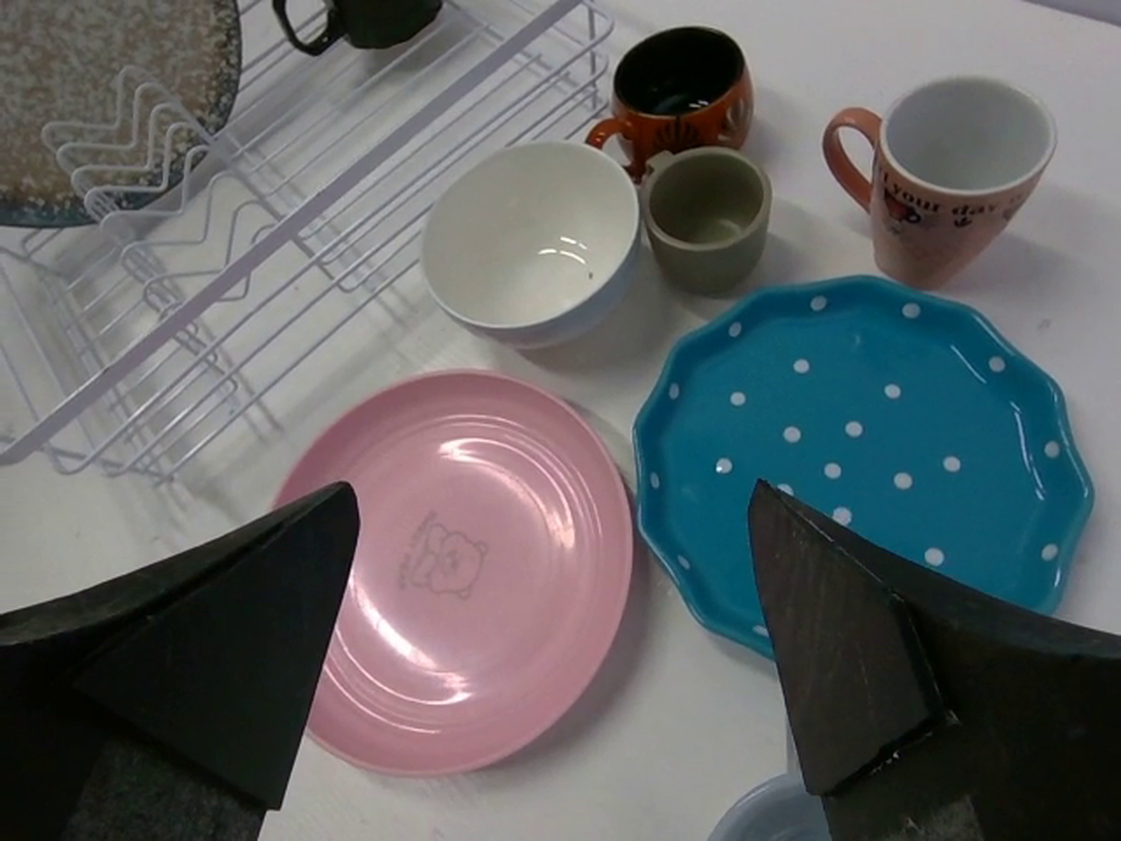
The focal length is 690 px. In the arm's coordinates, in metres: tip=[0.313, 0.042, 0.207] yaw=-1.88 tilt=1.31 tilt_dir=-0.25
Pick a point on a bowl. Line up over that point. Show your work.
Bowl: at (531, 237)
Going straight down, the gripper lands at: (656, 627)
Error right in the image ≈ -0.059 m
Error up in the image ≈ 0.213 m
Image right, in the arm's axes = (cos(yaw), sin(yaw)) = (cos(-1.88), sin(-1.88)) = (-0.304, -0.953)
Image up, in the arm's axes = (-sin(yaw), cos(yaw)) = (0.953, -0.304)
Move = error right × image right + error up × image up = -0.059 × (-0.304, -0.953) + 0.213 × (0.953, -0.304) = (0.221, -0.009) m
New position = tip + move = (0.313, 0.042) + (0.221, -0.009) = (0.534, 0.033) m
Length of the move = √(0.221² + (-0.009)²) = 0.221 m
Lined up before the move (within 0.02 m)? 0.221 ≥ 0.02, so no
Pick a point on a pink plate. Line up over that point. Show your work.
Pink plate: at (480, 614)
Going straight down, the gripper lands at: (656, 627)
Error right in the image ≈ -0.087 m
Error up in the image ≈ 0.008 m
Image right, in the arm's axes = (cos(yaw), sin(yaw)) = (cos(-1.88), sin(-1.88)) = (-0.304, -0.953)
Image up, in the arm's axes = (-sin(yaw), cos(yaw)) = (0.953, -0.304)
Move = error right × image right + error up × image up = -0.087 × (-0.304, -0.953) + 0.008 × (0.953, -0.304) = (0.034, 0.080) m
New position = tip + move = (0.313, 0.042) + (0.034, 0.080) = (0.347, 0.122) m
Length of the move = √(0.034² + 0.080²) = 0.087 m
Lined up before the move (within 0.02 m)? 0.087 ≥ 0.02, so no
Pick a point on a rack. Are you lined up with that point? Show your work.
Rack: at (184, 372)
Going straight down, the gripper lands at: (656, 627)
Error right in the image ≈ -0.302 m
Error up in the image ≈ 0.167 m
Image right, in the arm's axes = (cos(yaw), sin(yaw)) = (cos(-1.88), sin(-1.88)) = (-0.304, -0.953)
Image up, in the arm's axes = (-sin(yaw), cos(yaw)) = (0.953, -0.304)
Move = error right × image right + error up × image up = -0.302 × (-0.304, -0.953) + 0.167 × (0.953, -0.304) = (0.251, 0.237) m
New position = tip + move = (0.313, 0.042) + (0.251, 0.237) = (0.564, 0.279) m
Length of the move = √(0.251² + 0.237²) = 0.345 m
Lined up (within 0.02 m)? 0.345 ≥ 0.02, so no
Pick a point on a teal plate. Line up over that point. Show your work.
Teal plate: at (869, 395)
Going straight down, the gripper lands at: (656, 627)
Error right in the image ≈ 0.110 m
Error up in the image ≈ 0.105 m
Image right, in the arm's axes = (cos(yaw), sin(yaw)) = (cos(-1.88), sin(-1.88)) = (-0.304, -0.953)
Image up, in the arm's axes = (-sin(yaw), cos(yaw)) = (0.953, -0.304)
Move = error right × image right + error up × image up = 0.110 × (-0.304, -0.953) + 0.105 × (0.953, -0.304) = (0.067, -0.137) m
New position = tip + move = (0.313, 0.042) + (0.067, -0.137) = (0.380, -0.095) m
Length of the move = √(0.067² + (-0.137)²) = 0.153 m
Lined up before the move (within 0.02 m)? 0.153 ≥ 0.02, so no
